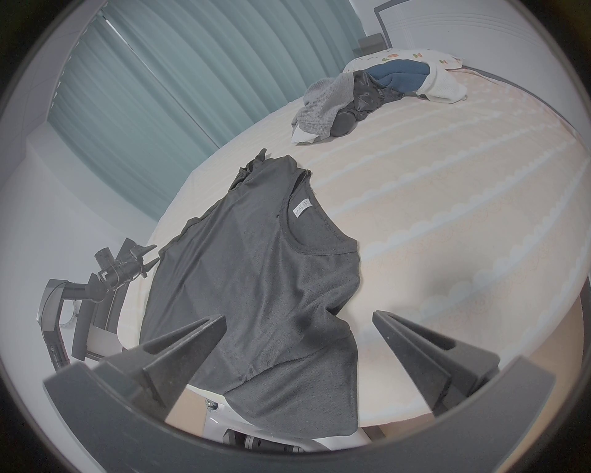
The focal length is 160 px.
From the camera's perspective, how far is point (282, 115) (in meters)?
0.739

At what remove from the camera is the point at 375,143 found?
253 millimetres

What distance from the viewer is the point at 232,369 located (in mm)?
152

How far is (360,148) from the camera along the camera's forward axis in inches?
10.42

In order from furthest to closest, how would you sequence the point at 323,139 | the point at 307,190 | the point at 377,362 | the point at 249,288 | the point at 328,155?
the point at 323,139 > the point at 328,155 > the point at 307,190 > the point at 249,288 > the point at 377,362

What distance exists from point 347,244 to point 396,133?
254 mm

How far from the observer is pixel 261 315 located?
17.8 cm

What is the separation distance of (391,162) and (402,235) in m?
0.134

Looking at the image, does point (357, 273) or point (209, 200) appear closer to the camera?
point (357, 273)

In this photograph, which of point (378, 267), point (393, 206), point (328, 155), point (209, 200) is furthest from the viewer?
point (209, 200)

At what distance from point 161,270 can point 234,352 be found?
1.462 feet

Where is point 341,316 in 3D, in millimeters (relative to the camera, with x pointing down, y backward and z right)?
(77, -142, 45)

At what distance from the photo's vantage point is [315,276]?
6.70 inches

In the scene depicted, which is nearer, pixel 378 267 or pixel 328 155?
pixel 378 267

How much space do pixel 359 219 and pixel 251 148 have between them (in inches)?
23.83

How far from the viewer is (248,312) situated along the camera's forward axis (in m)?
0.188

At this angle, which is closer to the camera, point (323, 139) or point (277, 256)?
point (277, 256)

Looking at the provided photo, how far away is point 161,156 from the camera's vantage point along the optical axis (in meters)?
1.319

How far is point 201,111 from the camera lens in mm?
1070

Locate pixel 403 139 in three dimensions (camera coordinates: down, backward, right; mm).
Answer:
(-173, -223, 193)

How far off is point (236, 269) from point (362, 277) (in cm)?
18.3

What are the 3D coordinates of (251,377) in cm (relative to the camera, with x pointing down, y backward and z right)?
(15.6, -13.8, -4.9)

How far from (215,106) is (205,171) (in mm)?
744
